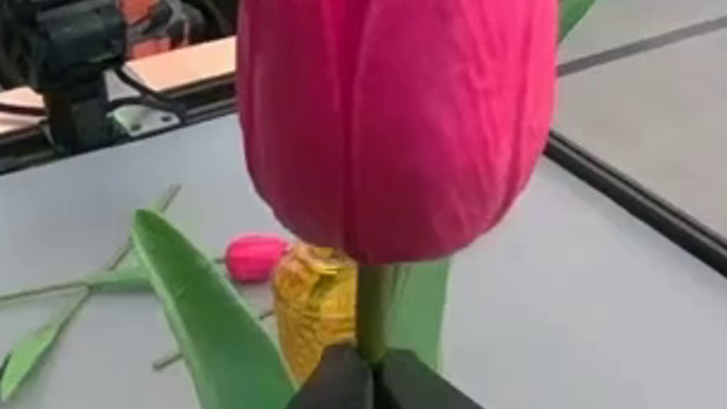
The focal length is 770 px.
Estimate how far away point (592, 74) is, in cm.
265.7
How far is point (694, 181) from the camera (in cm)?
216.1
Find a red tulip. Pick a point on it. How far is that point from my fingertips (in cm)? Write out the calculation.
Where the fingertips would meet: at (380, 373), depth ≈ 10.9 cm
Red tulip: at (390, 29), depth ≈ 8.1 cm
Ahead = object depth - fingertip depth = 8.1 - 10.9 = -2.8 cm
Right of the fingertips ≈ -0.2 cm
Down from the fingertips ≈ -4.1 cm
Total distance = √(ahead² + right² + down²) = √((-2.8)² + (-0.2)² + (-4.1)²) = 5.0 cm
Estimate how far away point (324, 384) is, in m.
0.090
